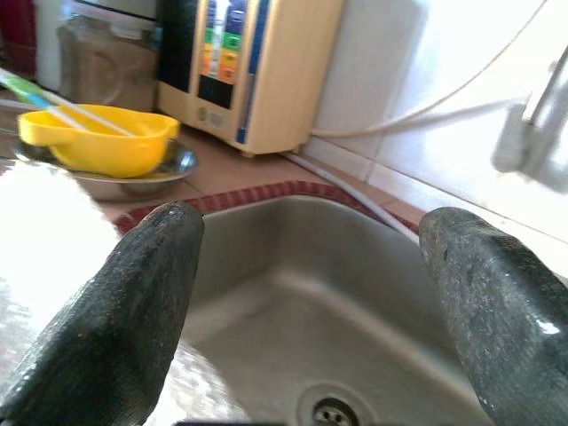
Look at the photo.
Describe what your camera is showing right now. My two dark gripper fingers are held over a metal sink, with a yellow bowl on a metal dish, a jar and a beige appliance on the counter behind it.
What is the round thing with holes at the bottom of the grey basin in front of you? A sink drain
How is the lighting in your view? It is bright, with the white tiles on the right looking washed out.
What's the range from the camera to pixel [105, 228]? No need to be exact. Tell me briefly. Estimated at 0.20 m.
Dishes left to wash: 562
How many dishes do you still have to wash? I still have 562 dishes to wash.
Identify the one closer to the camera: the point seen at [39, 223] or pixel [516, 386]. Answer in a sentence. Pixel [516, 386] is the nearer one.
